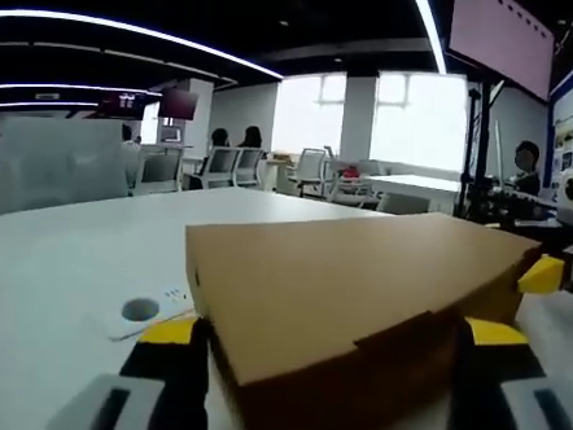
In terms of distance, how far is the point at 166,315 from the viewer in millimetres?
229

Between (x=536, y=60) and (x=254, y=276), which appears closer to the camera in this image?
(x=254, y=276)

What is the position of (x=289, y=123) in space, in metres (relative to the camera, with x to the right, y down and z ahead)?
(0.037, -1.925, 5.571)

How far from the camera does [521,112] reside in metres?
3.009

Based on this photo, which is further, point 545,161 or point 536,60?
point 545,161

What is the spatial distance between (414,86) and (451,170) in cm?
168.2

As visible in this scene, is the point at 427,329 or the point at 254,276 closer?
the point at 427,329

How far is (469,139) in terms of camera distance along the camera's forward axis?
1.458 meters

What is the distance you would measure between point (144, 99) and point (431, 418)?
3472 mm

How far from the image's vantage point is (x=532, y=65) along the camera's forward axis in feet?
1.909

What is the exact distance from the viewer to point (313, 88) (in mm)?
5196

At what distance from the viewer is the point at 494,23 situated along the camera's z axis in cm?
52.5

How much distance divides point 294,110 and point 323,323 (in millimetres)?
5826

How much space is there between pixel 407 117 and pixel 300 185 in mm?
2324

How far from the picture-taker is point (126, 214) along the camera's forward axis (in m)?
0.550

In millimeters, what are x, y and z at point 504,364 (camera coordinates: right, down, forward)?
(65, 49, 55)

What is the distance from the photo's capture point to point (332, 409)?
0.085 m

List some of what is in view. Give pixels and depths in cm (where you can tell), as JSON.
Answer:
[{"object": "closed brown cardboard shoe box", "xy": [346, 305], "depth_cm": 10.6}, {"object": "small white card", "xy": [139, 312], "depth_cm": 22.4}, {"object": "white counter", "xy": [22, 266]}]
